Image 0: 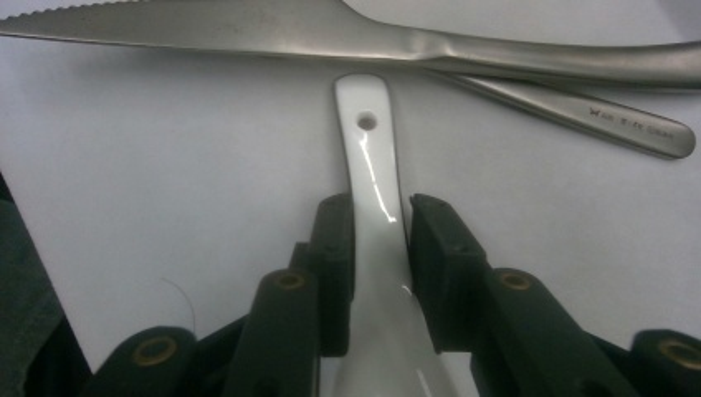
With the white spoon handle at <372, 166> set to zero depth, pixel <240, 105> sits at 0.022 m.
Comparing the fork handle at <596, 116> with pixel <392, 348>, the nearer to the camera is pixel <392, 348>.
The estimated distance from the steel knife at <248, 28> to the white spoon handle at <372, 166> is 0.054 m.
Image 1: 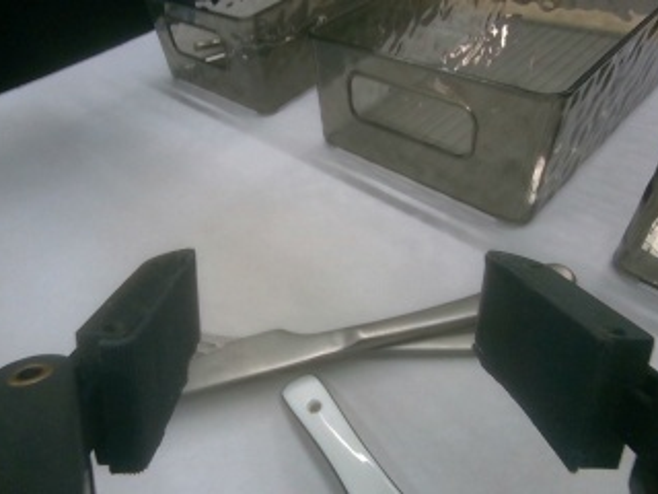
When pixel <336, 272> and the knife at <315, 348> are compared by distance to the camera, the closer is the knife at <315, 348>.
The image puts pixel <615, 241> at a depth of 0.234 m.
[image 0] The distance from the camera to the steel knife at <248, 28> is 0.103 m.
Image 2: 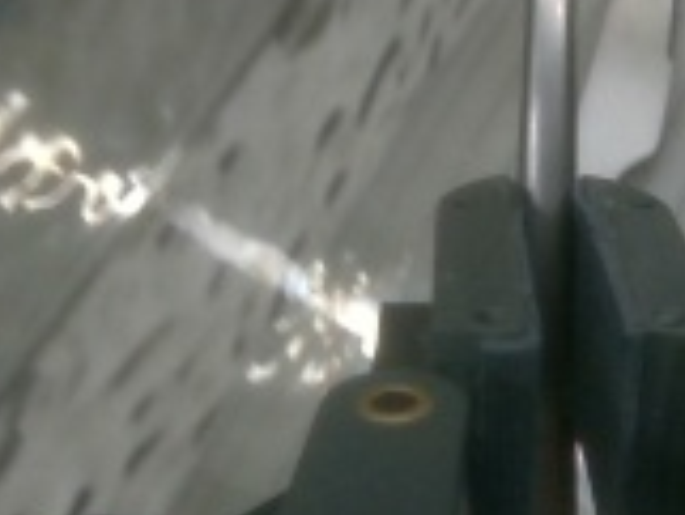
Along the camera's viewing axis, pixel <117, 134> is 0.205 m out.
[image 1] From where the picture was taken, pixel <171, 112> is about 0.383 m away.
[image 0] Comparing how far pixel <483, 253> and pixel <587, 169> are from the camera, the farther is pixel <587, 169>.
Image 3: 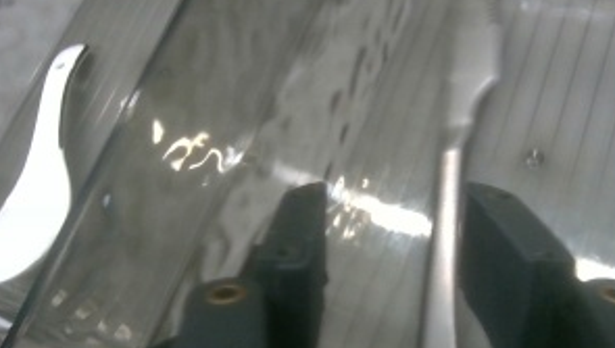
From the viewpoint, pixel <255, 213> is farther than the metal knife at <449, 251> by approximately 0.035 m.
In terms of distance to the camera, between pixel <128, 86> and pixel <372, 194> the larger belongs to pixel <128, 86>.
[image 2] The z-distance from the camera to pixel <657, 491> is 0.072 m.
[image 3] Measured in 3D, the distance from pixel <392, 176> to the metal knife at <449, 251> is 0.040 m.
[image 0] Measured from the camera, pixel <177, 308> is 0.108 m away.
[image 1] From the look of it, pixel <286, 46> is 0.338 m from the camera.
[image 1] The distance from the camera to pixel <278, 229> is 0.265 m.
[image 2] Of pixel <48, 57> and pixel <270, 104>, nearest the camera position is pixel <48, 57>.
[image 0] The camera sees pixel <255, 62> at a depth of 0.119 m.
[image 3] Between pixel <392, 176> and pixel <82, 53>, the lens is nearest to pixel <392, 176>.
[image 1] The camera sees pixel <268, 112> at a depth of 0.357 m.
